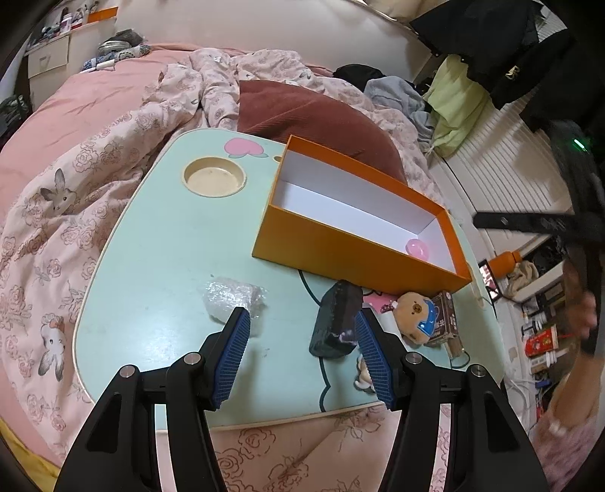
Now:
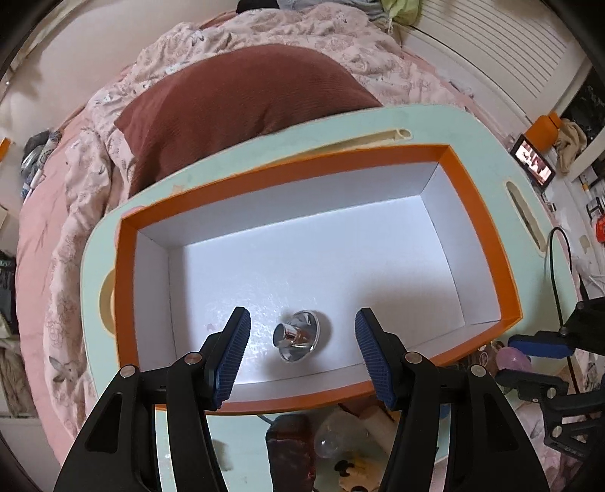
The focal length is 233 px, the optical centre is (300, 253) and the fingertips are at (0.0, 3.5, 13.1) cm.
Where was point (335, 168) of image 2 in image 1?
[387, 187]
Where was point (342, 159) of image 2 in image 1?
[393, 184]
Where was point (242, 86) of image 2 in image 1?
[356, 131]
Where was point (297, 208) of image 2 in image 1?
[355, 200]
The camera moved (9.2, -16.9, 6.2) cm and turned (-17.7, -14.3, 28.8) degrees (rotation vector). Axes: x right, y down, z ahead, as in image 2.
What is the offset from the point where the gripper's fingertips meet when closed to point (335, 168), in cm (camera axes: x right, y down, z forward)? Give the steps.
Same point in image 1: (387, 187)
Lens distortion: too large to triangulate
Depth by eye ~ 14.2 cm
Right of the camera ~ 2.2 cm
Down from the camera ~ -5.4 cm
Offset = (right, down, depth) - fingertips = (2.2, -5.4, 14.2) - (0.0, 3.5, 13.1) = (2.2, -8.9, 1.1) cm
Between the fingers? no
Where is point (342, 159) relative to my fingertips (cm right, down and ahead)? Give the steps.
Same point in image 1: (393, 184)
Lens distortion: too large to triangulate
Depth by eye ~ 13.6 cm
Right of the camera ~ 2.6 cm
Down from the camera ~ -5.9 cm
Offset = (right, down, depth) - fingertips = (2.6, -5.9, 13.6) - (0.0, 3.5, 13.1) = (2.6, -9.4, 0.5) cm
Between the fingers? no
